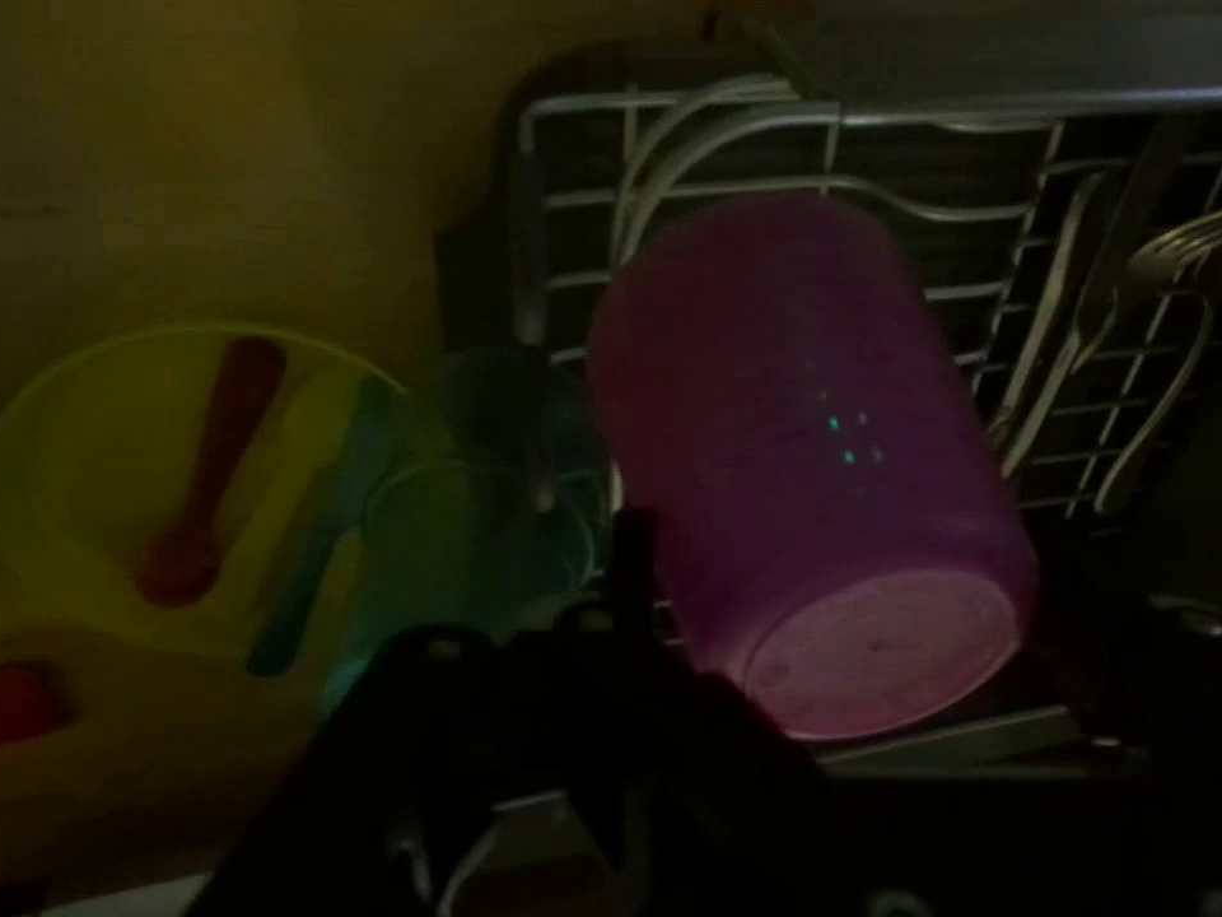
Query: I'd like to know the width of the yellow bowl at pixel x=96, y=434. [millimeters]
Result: It measures about 121 mm.
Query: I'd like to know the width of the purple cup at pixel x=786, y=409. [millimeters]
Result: It measures about 59 mm.
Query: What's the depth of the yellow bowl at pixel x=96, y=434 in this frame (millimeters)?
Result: Approximately 374 mm.
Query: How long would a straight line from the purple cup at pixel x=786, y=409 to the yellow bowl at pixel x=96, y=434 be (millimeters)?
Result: About 332 mm, straight-line.
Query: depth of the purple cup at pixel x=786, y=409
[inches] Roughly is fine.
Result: Estimated at 6 in.
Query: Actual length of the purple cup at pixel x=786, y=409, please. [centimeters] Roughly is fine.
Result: Roughly 10 cm at its longest.
